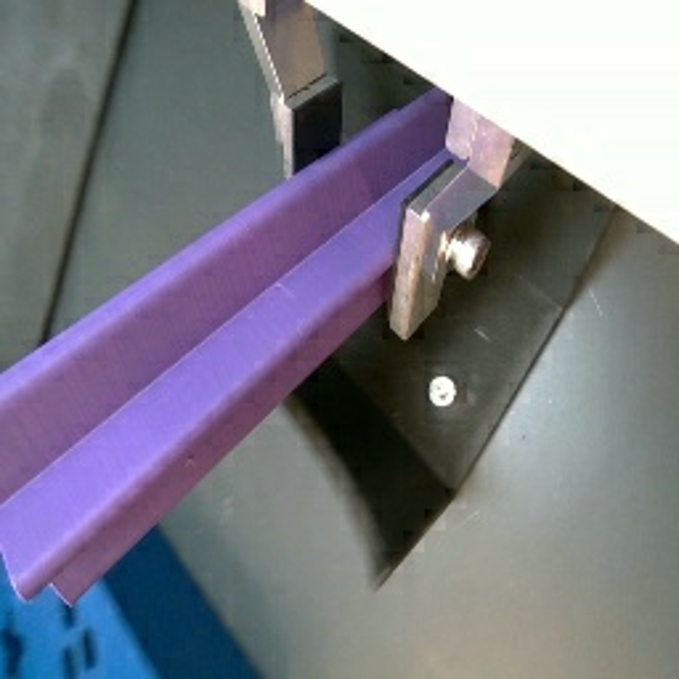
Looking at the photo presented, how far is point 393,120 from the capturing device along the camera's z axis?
0.143 meters

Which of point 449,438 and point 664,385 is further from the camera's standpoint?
point 449,438

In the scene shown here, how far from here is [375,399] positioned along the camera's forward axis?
195mm

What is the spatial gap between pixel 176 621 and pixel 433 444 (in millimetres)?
178

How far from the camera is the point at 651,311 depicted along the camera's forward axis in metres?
0.146

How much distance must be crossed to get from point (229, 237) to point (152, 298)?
0.92 inches

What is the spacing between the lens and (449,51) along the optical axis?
7.4cm

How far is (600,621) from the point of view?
0.505ft

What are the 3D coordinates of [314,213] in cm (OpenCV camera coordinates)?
(-0.5, -3.0, 12.7)

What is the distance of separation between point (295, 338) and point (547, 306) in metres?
0.102

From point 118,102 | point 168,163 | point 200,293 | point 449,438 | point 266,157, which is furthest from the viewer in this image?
point 118,102

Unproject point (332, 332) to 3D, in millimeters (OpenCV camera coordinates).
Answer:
(0, -2, 125)

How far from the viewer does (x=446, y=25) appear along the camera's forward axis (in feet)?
0.237

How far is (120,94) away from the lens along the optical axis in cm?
31.6

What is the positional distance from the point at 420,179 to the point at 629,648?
148 mm

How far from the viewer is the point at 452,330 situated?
0.176 m

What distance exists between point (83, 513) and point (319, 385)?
104 mm

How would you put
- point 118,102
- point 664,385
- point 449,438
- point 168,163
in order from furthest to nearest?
point 118,102, point 168,163, point 449,438, point 664,385

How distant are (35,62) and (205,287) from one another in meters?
0.298

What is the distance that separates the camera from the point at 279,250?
0.122 m

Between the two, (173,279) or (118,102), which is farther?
(118,102)

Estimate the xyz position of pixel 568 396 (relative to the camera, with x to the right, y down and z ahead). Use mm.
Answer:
(92, 16, 159)
